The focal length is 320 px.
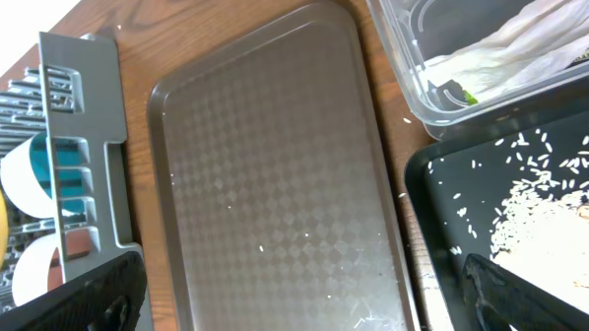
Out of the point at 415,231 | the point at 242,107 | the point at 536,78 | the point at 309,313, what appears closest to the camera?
the point at 536,78

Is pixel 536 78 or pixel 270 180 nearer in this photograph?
pixel 536 78

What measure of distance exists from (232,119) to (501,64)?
0.266m

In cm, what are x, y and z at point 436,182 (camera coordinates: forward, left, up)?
(26.4, -11.9, -1.4)

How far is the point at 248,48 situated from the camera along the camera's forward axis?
0.360 m

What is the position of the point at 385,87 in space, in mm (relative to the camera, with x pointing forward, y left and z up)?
(285, -82, 70)

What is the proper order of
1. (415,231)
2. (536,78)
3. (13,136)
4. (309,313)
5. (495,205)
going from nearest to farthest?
(536,78), (495,205), (415,231), (309,313), (13,136)

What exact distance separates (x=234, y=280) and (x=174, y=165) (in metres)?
0.167

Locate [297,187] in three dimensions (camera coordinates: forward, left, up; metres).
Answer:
(0.330, -0.004, -0.023)

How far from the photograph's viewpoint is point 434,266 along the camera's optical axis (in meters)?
0.234

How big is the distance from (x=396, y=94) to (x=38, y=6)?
60.9cm

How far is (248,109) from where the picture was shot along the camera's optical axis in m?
0.360

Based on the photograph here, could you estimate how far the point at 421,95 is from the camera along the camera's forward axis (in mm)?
177

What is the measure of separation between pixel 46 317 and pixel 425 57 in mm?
284

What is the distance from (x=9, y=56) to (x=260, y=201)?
2.177 ft

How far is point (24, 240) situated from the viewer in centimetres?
48.0

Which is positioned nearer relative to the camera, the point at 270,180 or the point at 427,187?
the point at 427,187

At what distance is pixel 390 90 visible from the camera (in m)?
0.283

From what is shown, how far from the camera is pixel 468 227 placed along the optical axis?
0.253 metres

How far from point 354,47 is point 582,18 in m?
0.162

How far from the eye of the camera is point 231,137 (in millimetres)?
373

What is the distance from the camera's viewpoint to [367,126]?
292mm

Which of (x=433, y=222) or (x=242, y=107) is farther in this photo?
(x=242, y=107)
